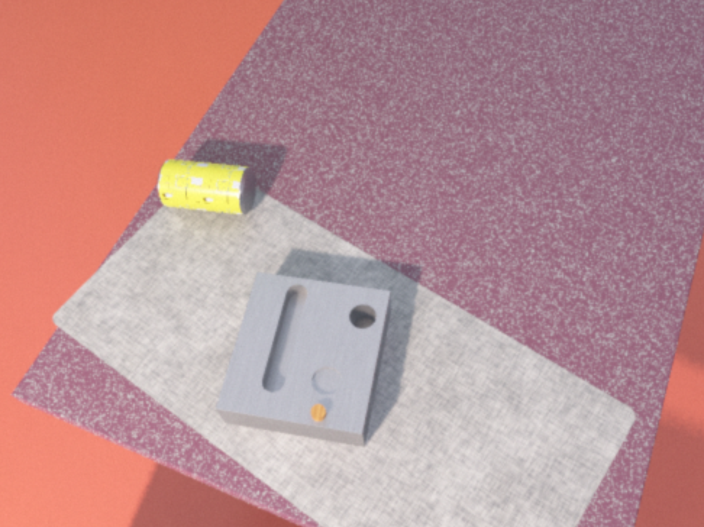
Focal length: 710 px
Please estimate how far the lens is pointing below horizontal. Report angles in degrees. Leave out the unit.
59
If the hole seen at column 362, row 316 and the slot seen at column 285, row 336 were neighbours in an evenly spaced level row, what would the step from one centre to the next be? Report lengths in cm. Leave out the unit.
9.6
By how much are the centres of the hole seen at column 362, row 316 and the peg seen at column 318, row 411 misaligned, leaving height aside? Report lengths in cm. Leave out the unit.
13.1
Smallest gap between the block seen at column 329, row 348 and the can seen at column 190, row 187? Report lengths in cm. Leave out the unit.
11.4
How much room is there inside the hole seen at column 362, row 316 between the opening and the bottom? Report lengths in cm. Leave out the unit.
3.6
